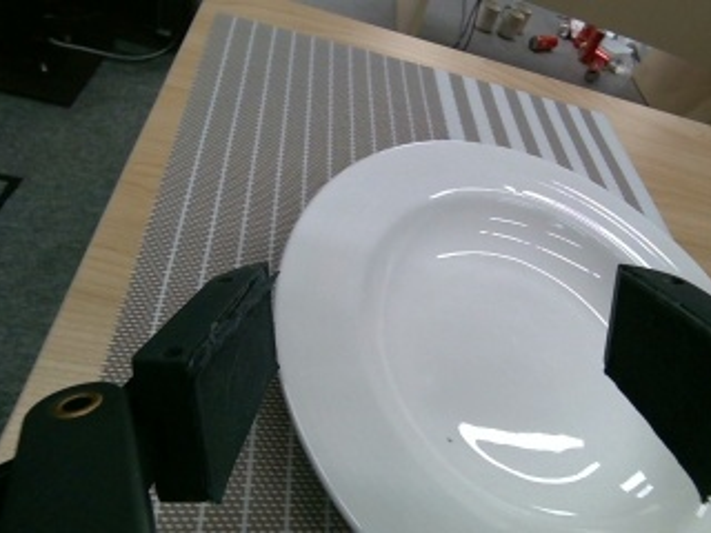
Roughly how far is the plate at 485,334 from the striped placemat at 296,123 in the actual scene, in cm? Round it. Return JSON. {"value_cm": 15}
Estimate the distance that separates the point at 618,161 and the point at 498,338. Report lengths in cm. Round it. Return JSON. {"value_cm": 21}
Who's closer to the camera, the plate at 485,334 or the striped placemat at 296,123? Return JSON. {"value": "plate"}
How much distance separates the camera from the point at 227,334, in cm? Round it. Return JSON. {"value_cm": 7}
